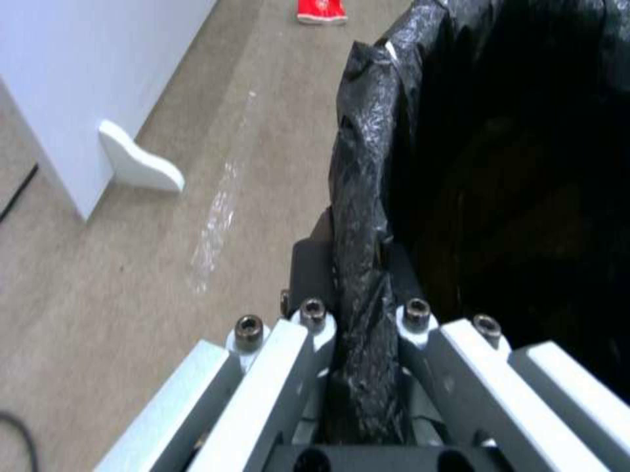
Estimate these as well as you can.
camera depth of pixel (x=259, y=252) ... 62.8 centimetres
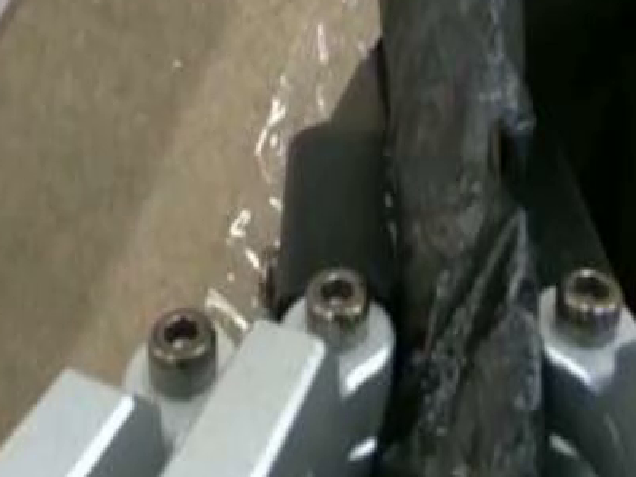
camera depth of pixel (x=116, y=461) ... 8.3 centimetres
